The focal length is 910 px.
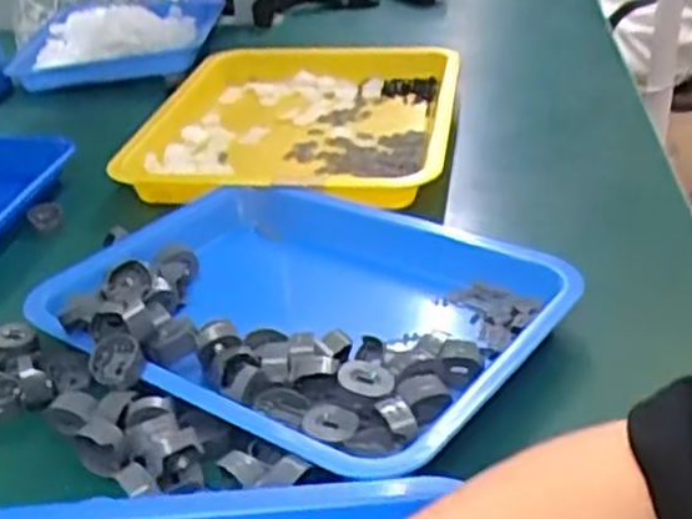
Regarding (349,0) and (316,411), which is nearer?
(316,411)

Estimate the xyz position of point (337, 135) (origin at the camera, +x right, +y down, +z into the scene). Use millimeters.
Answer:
(-8, -112, 821)

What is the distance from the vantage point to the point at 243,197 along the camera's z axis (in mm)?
668

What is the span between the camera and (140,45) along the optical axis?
1.121 meters

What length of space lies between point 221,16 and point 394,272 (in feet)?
2.401

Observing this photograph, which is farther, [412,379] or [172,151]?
[172,151]

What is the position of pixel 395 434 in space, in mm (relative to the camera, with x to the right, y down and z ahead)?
(24, 83, 434)

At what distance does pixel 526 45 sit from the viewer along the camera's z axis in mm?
1065

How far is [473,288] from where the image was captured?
0.570 metres

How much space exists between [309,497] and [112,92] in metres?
0.733

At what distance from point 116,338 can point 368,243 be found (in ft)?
0.639

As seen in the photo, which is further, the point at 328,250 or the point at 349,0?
the point at 349,0

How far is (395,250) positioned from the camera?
60.1cm

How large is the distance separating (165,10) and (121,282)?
0.785 meters

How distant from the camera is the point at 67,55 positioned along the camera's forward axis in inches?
43.42

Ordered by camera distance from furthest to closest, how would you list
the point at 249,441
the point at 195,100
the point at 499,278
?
the point at 195,100 > the point at 499,278 > the point at 249,441

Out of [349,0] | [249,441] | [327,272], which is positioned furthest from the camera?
[349,0]

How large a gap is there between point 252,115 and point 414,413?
0.503 metres

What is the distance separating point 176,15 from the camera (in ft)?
3.887

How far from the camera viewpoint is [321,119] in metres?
0.868

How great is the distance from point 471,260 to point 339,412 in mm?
168

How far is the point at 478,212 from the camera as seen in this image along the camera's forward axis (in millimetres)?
756

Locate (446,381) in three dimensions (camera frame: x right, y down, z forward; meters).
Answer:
(0.052, 0.063, 0.473)
